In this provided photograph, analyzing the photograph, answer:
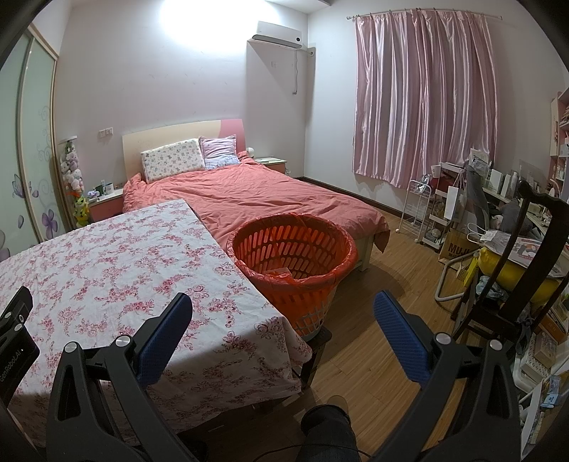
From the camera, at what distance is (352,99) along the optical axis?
240.1 centimetres

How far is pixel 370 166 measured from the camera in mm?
2476

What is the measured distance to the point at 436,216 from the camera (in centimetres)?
170.5

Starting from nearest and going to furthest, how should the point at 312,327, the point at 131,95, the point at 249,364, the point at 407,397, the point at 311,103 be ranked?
the point at 249,364, the point at 312,327, the point at 407,397, the point at 131,95, the point at 311,103

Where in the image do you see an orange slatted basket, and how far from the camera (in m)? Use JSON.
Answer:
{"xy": [292, 261], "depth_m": 0.629}

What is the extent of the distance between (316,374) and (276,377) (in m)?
0.69

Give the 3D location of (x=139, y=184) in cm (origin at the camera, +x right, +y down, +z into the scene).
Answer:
(-136.6, -44.7, 171.4)

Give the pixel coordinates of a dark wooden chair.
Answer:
(527, 270)

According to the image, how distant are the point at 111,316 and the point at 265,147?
2959 millimetres

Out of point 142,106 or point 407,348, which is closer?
point 407,348

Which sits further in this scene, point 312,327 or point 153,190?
point 153,190

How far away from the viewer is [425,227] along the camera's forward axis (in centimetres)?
185.8

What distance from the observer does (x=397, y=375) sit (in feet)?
2.53

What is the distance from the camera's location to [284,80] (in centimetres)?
261.6

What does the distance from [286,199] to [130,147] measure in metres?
1.80

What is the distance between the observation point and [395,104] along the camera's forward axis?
190.4cm

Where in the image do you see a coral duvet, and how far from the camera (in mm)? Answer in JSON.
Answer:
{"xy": [270, 198], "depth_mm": 1424}

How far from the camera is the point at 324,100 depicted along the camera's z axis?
274.0cm

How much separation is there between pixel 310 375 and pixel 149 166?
7.197 feet

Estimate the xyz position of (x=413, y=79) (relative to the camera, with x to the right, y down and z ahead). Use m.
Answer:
(1.368, -1.612, 1.607)
